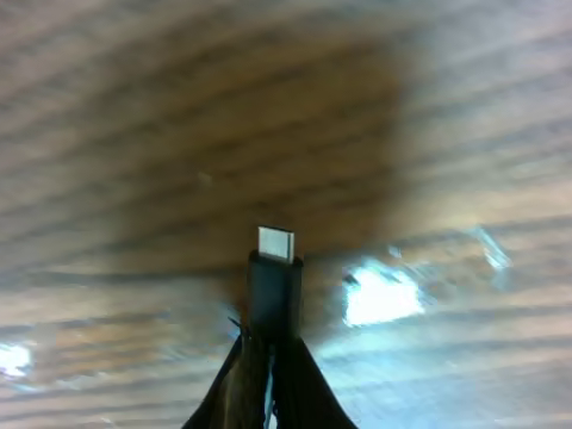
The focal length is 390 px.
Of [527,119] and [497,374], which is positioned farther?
[497,374]

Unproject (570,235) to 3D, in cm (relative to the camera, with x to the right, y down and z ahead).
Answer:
(6.3, 0.5, 8.5)

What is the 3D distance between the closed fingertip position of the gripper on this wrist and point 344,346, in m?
0.016

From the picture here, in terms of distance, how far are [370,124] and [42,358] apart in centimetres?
10.2

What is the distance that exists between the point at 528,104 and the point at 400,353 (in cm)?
6.3

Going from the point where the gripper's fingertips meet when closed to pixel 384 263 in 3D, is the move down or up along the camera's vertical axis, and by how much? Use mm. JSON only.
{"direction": "up", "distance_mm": 23}

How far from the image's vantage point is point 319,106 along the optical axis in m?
0.076

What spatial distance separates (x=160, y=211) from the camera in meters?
0.085

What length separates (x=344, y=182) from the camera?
0.082 meters

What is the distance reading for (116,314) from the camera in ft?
0.314

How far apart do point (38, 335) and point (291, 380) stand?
0.232ft

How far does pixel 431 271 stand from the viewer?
89 mm

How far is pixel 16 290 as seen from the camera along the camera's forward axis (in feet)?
0.308

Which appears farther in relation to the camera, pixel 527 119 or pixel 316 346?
pixel 316 346

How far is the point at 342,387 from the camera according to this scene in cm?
10.2

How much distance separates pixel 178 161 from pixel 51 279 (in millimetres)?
45

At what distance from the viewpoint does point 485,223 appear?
84 millimetres

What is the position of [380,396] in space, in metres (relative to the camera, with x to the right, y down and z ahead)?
(0.025, 0.048, 0.103)

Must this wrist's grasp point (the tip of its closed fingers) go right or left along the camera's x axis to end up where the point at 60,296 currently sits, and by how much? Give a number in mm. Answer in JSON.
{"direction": "left", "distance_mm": 54}

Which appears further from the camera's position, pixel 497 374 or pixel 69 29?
pixel 497 374

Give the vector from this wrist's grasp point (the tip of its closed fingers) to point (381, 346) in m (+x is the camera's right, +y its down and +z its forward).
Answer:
(0.025, -0.002, 0.002)

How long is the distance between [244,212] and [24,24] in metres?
0.056

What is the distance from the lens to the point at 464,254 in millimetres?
87

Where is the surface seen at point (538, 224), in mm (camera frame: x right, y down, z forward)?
(55, 2, 84)
